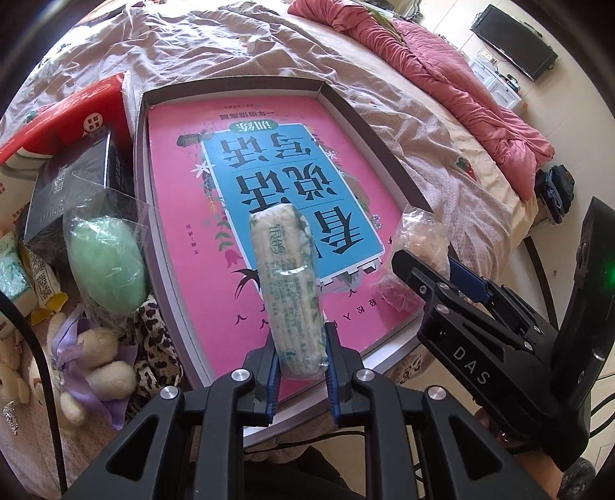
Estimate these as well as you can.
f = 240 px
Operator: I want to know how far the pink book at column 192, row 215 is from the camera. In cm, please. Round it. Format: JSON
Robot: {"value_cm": 15}
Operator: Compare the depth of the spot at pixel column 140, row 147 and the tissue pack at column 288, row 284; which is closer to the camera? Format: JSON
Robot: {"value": "tissue pack at column 288, row 284"}
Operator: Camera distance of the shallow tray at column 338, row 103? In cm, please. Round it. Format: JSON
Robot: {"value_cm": 24}
